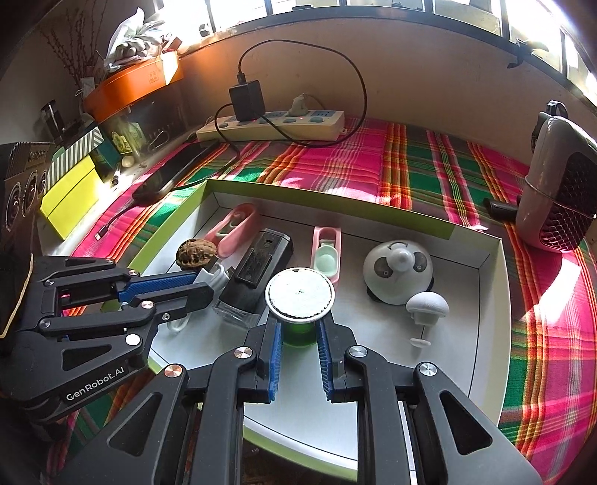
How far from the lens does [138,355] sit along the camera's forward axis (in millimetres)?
74

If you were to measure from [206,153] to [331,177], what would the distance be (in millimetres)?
209

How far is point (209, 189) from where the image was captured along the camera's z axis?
19.5cm

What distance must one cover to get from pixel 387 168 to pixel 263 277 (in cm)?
18.9

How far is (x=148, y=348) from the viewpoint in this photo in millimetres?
83

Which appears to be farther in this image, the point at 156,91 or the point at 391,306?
the point at 156,91

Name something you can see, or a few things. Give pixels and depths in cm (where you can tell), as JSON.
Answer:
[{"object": "green jar", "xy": [298, 328], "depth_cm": 10.5}, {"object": "tray", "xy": [500, 317]}]

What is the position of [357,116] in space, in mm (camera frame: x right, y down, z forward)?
(108, -239, 350)

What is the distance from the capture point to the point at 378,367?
68 millimetres

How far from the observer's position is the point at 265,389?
6.6cm

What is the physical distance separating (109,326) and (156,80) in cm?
48.1

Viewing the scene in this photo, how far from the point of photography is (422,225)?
0.133 m

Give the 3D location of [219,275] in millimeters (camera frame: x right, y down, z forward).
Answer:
(-52, 17, 148)

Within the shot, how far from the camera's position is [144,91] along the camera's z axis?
293 millimetres

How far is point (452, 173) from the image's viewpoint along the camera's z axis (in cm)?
22.0

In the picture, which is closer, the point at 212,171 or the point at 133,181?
the point at 212,171

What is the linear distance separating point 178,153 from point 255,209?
0.261 meters

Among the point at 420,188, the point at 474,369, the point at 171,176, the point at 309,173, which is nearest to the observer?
the point at 474,369
